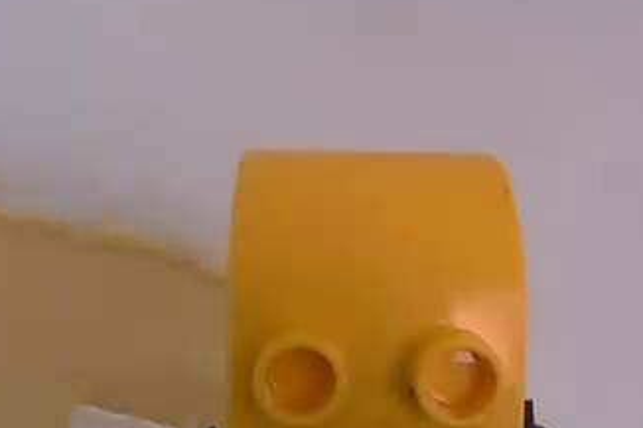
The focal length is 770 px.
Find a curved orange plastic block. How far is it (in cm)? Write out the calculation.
Pixel: (377, 245)
Endpoints: (229, 402), (523, 402)
Size in pixels = 523 - 229 = 294 px
True size ≈ 3.1 cm
Depth = focal length · true size / size in pixels = 770 · 3.1 / 294 = 8.1 cm
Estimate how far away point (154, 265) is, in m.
0.251
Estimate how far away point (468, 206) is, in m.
0.087
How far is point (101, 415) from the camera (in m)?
0.227
